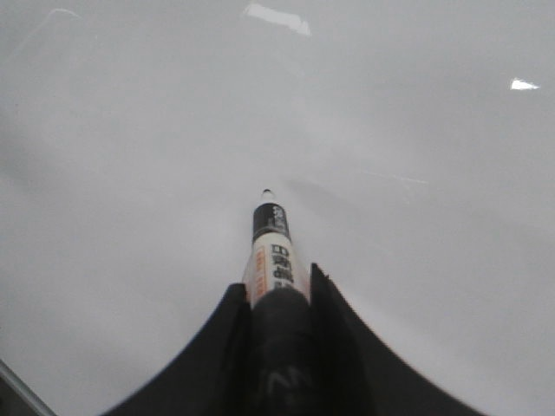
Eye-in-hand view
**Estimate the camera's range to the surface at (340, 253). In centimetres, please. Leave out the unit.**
23.2

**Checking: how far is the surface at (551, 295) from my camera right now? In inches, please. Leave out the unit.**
7.4

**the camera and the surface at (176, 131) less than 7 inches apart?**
No

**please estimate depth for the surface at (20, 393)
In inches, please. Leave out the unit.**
16.5

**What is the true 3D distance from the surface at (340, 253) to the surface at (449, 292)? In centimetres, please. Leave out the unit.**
5.7

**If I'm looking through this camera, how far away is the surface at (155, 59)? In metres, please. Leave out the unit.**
0.265

